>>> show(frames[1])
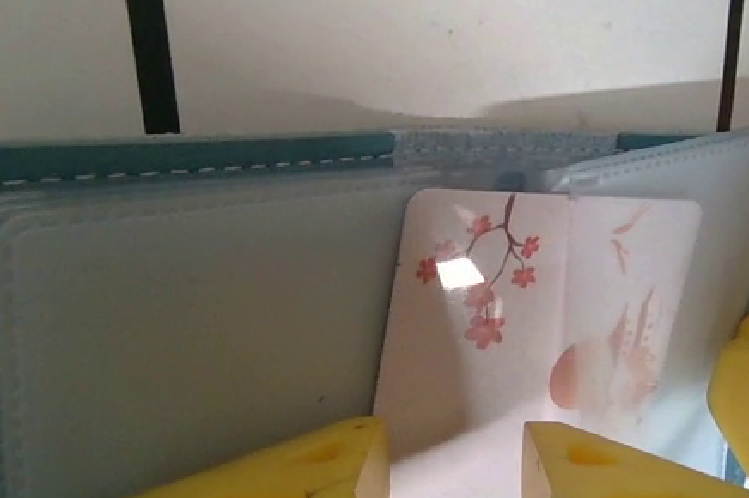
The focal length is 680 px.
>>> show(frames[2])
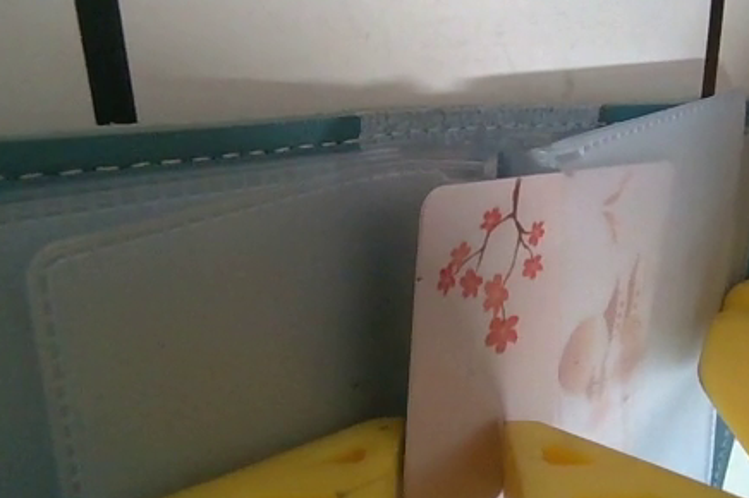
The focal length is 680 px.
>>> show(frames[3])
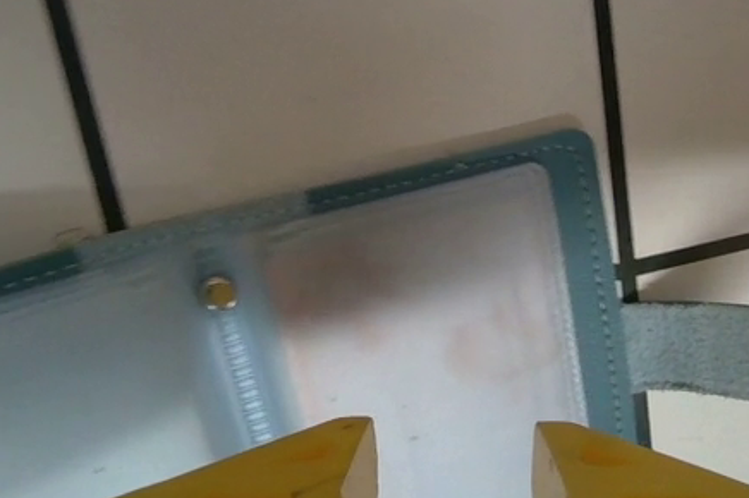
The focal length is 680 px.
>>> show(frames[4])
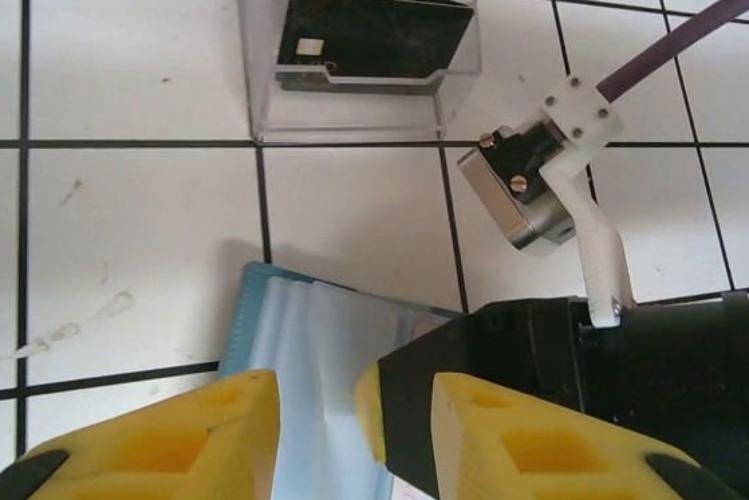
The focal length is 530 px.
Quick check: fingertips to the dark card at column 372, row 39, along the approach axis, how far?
Estimated 18.6 cm.
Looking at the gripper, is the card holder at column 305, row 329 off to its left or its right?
My answer: left.
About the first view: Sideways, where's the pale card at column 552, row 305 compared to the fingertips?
It comes to 1.4 cm right.
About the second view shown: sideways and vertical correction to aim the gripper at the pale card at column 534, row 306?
Move 1.1 cm right and 1.9 cm up.
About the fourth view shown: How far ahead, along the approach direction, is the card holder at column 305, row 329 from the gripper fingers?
Close to 12.0 cm.
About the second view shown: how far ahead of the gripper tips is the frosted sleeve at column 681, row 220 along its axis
That'd be 3.4 cm.
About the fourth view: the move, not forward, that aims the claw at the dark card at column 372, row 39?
I'd say 0.9 cm right and 3.1 cm up.
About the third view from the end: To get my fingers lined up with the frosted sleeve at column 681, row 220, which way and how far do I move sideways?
I'd say 3.9 cm right.
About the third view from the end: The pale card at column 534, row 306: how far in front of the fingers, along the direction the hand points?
That'd be 0.7 cm.
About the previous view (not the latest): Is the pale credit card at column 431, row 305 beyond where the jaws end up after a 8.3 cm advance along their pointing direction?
Nope
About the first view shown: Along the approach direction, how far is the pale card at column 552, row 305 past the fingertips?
That'd be 1.4 cm.
